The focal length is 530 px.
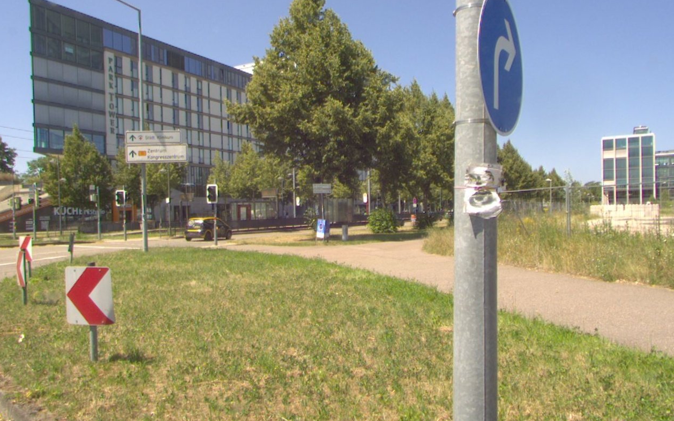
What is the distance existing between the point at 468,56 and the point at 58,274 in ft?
38.3

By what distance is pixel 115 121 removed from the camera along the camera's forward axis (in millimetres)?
76459

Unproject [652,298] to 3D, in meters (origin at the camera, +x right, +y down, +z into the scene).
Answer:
(5.03, 1.36, 8.60)

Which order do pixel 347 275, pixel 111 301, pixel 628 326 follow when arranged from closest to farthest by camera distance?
pixel 111 301
pixel 628 326
pixel 347 275

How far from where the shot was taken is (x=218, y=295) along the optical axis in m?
8.89

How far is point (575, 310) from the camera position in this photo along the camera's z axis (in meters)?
7.89

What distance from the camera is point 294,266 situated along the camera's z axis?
14.1 meters

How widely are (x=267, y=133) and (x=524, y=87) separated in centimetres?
3255

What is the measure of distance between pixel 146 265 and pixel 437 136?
115 feet

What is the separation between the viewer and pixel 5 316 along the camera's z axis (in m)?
6.59

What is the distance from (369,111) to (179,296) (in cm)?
2127

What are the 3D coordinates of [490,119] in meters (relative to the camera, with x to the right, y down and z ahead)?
(0.65, -0.37, 2.26)

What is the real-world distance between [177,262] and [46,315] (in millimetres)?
9087

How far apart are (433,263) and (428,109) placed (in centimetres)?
3541

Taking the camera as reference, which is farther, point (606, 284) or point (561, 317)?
point (606, 284)

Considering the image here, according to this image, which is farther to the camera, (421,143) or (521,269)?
(421,143)

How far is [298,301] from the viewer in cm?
800

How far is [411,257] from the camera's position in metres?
16.9

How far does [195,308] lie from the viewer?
7614 mm

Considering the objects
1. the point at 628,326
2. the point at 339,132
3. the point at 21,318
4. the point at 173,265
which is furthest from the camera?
the point at 339,132

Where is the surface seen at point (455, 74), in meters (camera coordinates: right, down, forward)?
(0.52, -0.58, 2.34)

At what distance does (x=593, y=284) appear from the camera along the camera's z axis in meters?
10.2

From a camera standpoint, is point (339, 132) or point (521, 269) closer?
point (521, 269)
